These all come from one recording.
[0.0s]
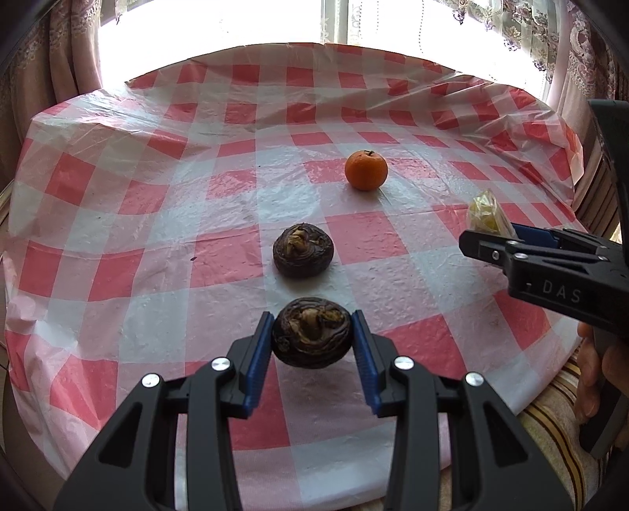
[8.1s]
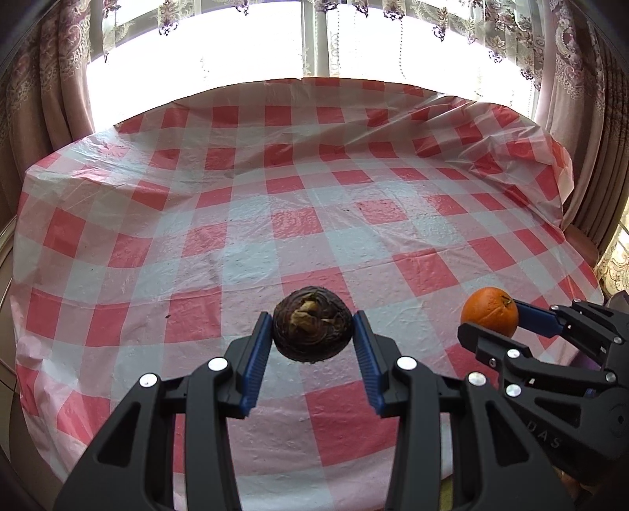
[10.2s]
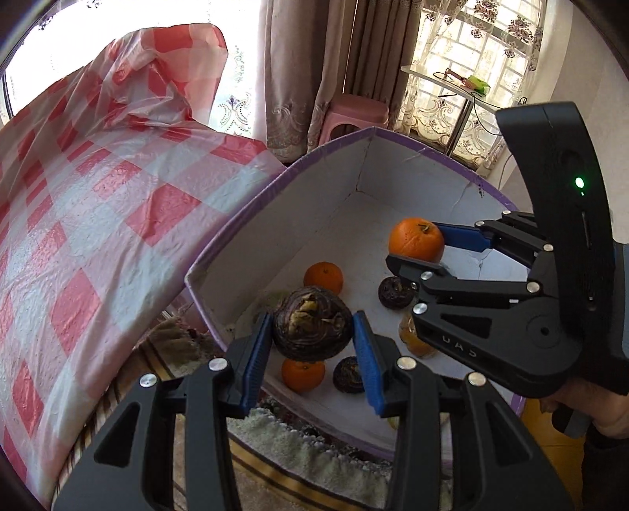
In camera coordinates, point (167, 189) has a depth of 18.6 cm.
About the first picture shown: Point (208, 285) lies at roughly 16.2 cm from the camera.
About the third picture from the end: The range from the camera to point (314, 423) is 10.6 cm.
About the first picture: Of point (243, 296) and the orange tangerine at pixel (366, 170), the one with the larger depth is the orange tangerine at pixel (366, 170).
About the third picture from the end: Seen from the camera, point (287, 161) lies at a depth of 28.4 cm.
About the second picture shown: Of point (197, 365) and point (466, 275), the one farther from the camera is point (466, 275).
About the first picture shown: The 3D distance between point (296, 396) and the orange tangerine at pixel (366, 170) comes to 19.9 cm.
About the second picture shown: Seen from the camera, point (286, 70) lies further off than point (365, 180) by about 15.6 cm.
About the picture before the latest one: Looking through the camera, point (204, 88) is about 43.5 cm away.
